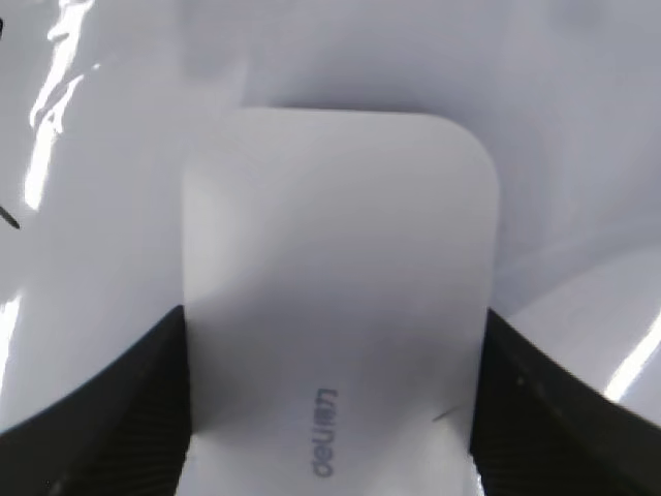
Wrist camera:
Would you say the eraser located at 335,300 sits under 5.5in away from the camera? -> Yes.
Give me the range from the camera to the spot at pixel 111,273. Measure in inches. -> The camera is separated from the spot at pixel 111,273 by 5.3in.
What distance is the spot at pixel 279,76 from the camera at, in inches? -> The range from the camera to the spot at pixel 279,76 is 4.4in.
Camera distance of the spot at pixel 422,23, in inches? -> From the viewpoint of this photo, the spot at pixel 422,23 is 4.2in away.
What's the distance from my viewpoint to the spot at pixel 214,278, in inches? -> In this image, the depth of the spot at pixel 214,278 is roughly 4.1in.
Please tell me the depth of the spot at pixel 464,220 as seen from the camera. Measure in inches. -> The spot at pixel 464,220 appears at a camera distance of 3.8in.
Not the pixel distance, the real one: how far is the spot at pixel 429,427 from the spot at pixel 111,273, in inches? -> The spot at pixel 111,273 lies at a distance from the spot at pixel 429,427 of about 3.5in.
